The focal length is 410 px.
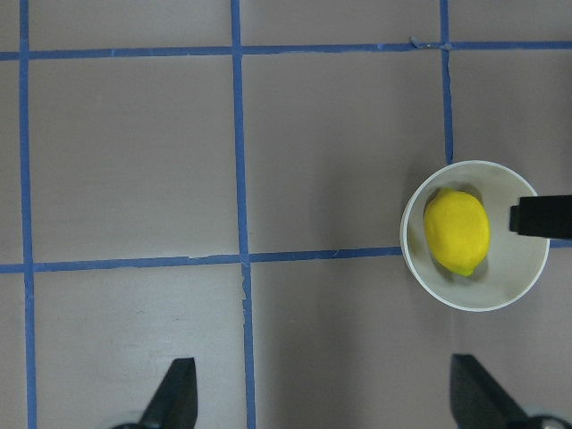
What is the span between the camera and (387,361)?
476 mm

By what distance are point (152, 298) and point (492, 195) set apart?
39.6 cm

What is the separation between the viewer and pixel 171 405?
0.381 feet

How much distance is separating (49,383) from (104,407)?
66 millimetres

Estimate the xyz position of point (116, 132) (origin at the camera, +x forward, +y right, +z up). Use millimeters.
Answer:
(470, -195, 95)

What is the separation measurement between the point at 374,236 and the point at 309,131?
14.2cm

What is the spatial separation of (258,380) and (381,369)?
0.140m

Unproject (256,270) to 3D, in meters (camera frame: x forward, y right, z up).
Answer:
(0.473, -0.037, -0.062)

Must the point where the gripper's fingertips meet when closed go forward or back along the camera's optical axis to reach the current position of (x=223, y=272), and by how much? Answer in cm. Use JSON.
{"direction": "forward", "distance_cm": 31.1}

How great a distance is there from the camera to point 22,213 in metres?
0.463

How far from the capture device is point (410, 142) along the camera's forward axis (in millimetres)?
485

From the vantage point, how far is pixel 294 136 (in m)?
0.479

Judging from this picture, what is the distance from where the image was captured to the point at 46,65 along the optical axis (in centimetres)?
46.8

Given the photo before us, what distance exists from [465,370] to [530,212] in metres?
0.238

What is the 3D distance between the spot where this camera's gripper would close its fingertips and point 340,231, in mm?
324

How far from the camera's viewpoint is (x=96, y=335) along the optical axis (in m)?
0.463

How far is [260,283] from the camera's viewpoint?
18.60 inches

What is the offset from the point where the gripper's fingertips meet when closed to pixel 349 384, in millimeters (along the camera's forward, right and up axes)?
(313, 57, -135)

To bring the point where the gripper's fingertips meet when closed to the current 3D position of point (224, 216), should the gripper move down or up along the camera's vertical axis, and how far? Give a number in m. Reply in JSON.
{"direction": "up", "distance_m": 0.057}

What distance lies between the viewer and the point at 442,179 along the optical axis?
446 mm

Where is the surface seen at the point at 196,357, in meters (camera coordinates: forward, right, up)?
(0.467, -0.104, -0.159)

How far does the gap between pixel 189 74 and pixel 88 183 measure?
0.553 ft
